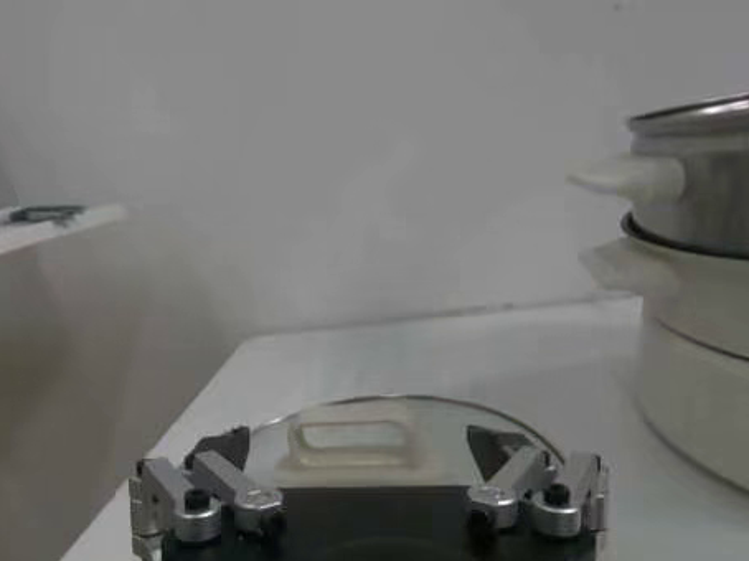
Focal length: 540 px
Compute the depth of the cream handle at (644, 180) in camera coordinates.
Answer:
It's about 30.6 centimeters away.
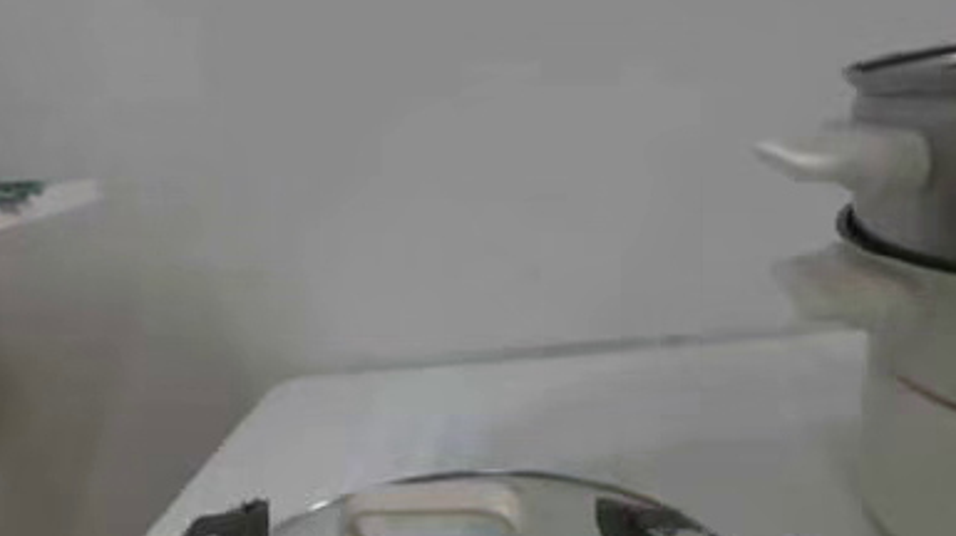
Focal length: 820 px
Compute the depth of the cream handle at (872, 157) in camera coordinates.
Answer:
It's about 30.9 centimeters away.
